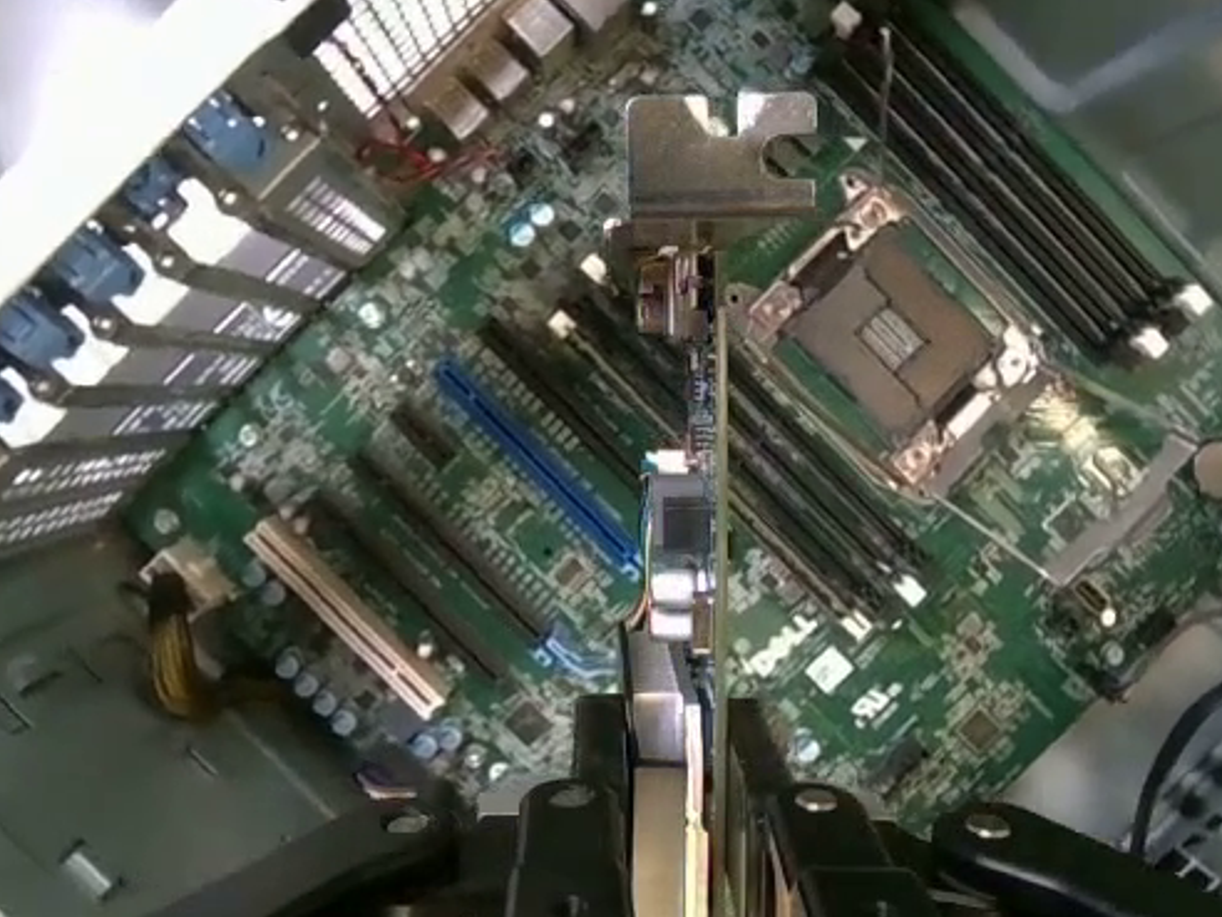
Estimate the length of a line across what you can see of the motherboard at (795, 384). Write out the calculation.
Physical size: about 30.3 cm
Edge pixels: (432, 775), (1043, 118)
Size in the image = sqrt((1043 - 432)^2 + (775 - 118)^2) = 897 px
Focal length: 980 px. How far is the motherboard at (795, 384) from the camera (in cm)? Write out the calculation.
Distance = focal length * physical size / size in the image = 980 * 30.3 / 897 = 33.1 cm
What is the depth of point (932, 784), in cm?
33.8
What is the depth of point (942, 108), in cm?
32.4
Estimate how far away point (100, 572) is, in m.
0.31
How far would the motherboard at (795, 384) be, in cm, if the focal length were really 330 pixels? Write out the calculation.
Distance = focal length * physical size / size in the image = 330 * 30.3 / 897 = 11.1 cm
